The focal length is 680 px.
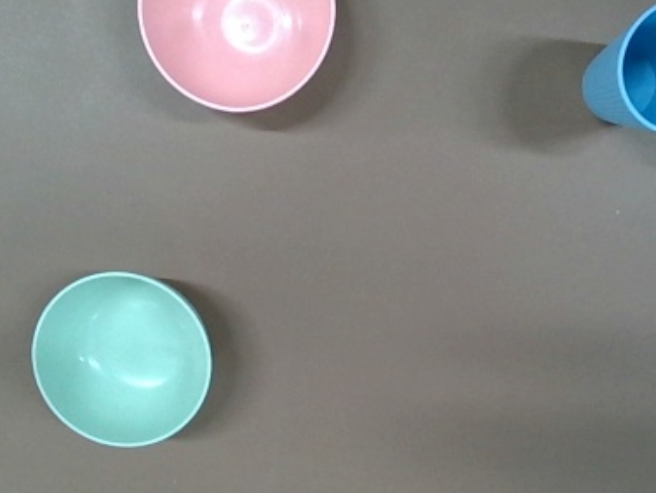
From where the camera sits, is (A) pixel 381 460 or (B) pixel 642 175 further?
(A) pixel 381 460

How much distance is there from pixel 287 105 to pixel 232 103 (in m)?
0.052

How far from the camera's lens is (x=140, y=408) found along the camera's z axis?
53.4cm

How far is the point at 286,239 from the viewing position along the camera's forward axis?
537 millimetres

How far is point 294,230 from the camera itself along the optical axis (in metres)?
0.536

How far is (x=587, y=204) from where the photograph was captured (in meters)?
0.524

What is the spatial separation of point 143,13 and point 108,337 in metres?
0.251

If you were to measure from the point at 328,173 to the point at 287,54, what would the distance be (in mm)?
93

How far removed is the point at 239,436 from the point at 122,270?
0.167m

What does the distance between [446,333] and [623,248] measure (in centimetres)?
15.4

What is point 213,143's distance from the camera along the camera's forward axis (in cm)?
53.1

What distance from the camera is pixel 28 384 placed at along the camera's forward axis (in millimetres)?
561

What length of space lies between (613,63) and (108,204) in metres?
0.381

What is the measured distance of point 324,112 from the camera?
0.524 meters

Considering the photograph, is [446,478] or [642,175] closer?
[642,175]

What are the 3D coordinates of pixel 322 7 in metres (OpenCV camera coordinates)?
(-0.004, -0.166, 0.477)

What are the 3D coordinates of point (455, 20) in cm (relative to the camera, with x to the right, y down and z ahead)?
(9.6, -17.0, 51.2)

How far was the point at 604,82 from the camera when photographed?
0.451m

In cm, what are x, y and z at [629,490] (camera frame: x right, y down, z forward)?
(25.1, 20.3, 54.9)

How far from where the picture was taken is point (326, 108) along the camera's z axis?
524 millimetres
